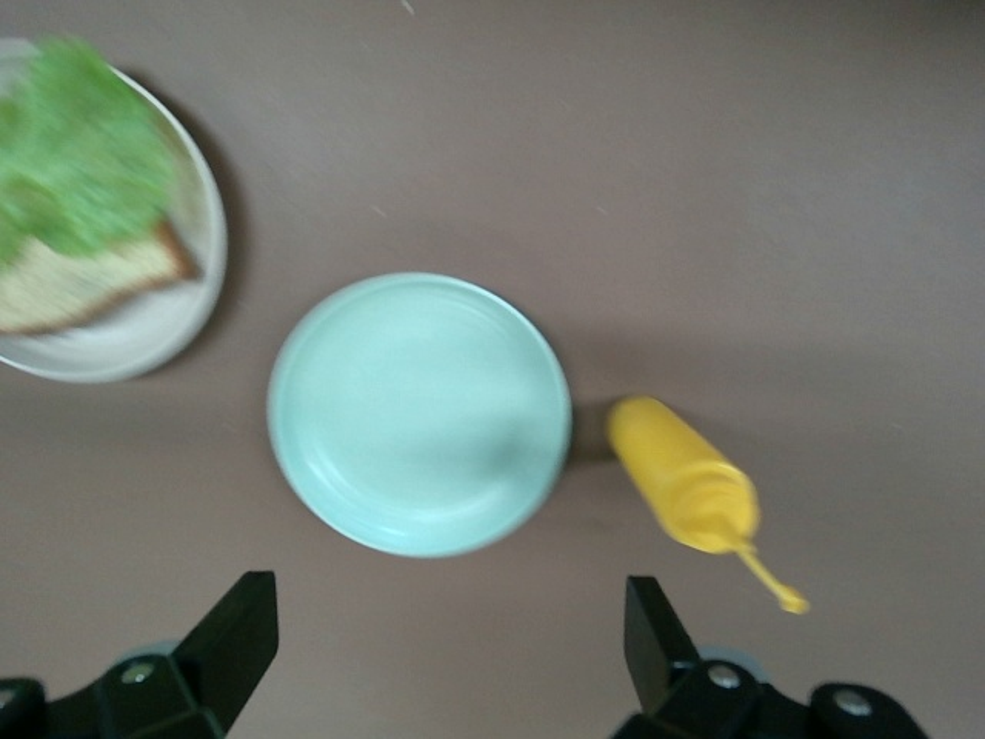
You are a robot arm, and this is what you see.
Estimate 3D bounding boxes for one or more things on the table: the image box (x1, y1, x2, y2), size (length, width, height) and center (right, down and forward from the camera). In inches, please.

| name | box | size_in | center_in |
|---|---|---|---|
| yellow squeeze bottle | [608, 396, 810, 614] | [3.4, 1.8, 6.1] | [4.8, 2.4, 14.2] |
| light blue plate | [268, 273, 571, 557] | [7.8, 7.6, 0.9] | [-1.9, 1.3, 16.4] |

